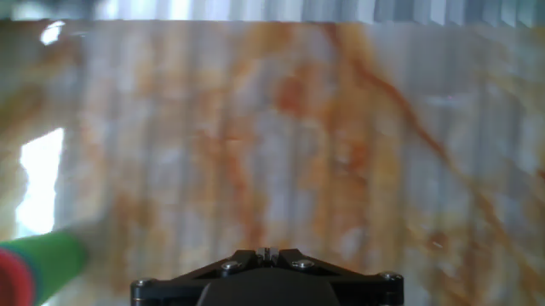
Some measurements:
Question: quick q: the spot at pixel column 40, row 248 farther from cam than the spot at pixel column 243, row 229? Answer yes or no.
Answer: No.

